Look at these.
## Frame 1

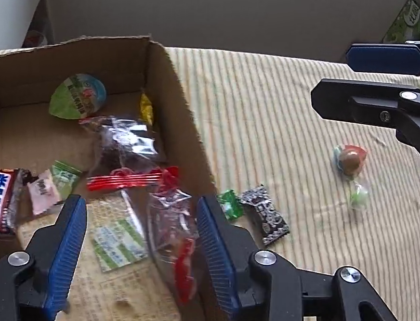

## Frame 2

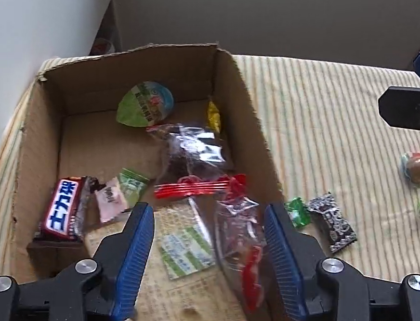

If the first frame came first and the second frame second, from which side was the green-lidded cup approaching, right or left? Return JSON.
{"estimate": "left"}

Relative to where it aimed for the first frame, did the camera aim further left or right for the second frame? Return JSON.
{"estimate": "left"}

